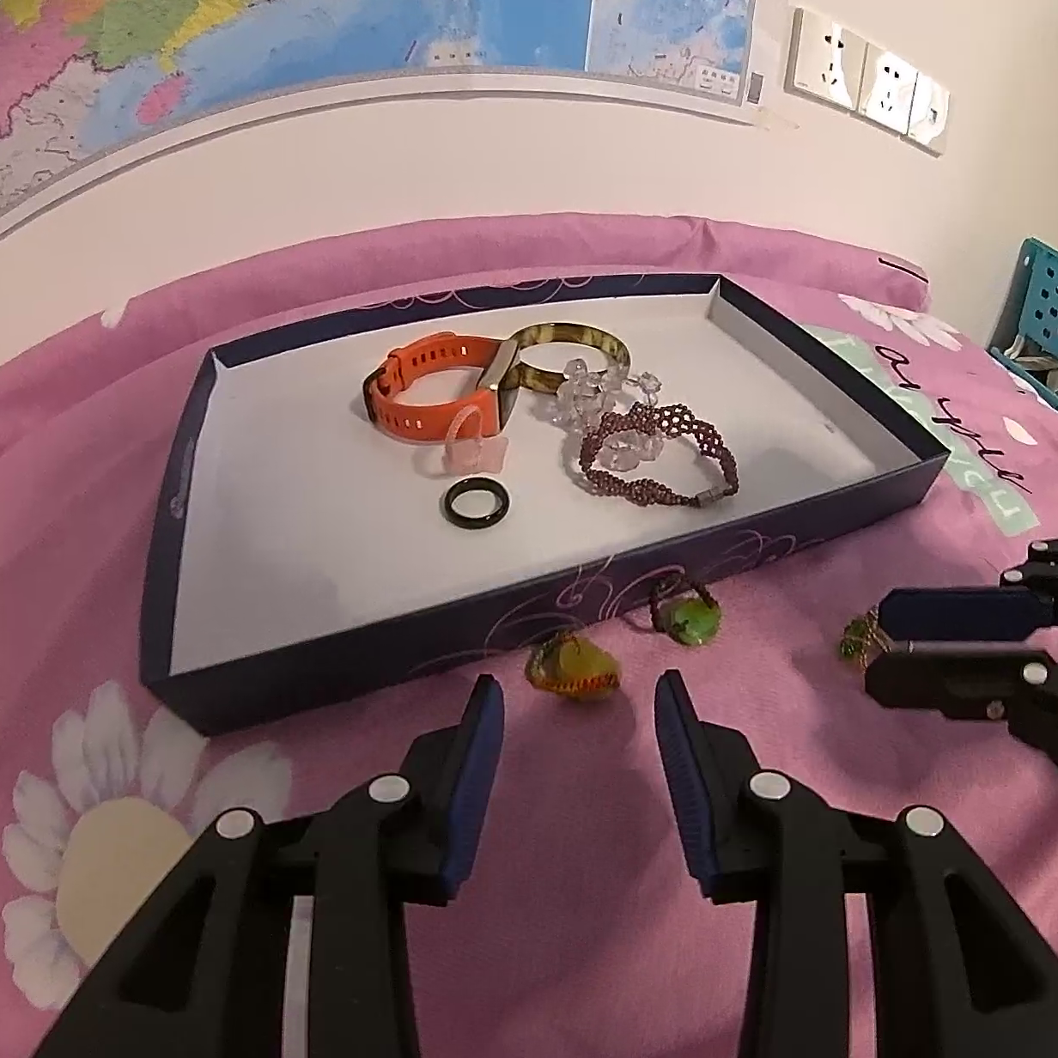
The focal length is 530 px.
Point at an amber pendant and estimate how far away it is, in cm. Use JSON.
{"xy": [564, 665], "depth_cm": 13.3}
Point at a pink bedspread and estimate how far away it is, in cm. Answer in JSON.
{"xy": [579, 982], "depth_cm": 8.9}
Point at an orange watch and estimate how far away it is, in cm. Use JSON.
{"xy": [440, 350], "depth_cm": 22.5}
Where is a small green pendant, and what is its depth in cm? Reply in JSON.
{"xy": [693, 622], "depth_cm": 15.0}
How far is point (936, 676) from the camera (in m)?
0.11
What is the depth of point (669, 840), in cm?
11.4
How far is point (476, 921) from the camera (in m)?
0.10
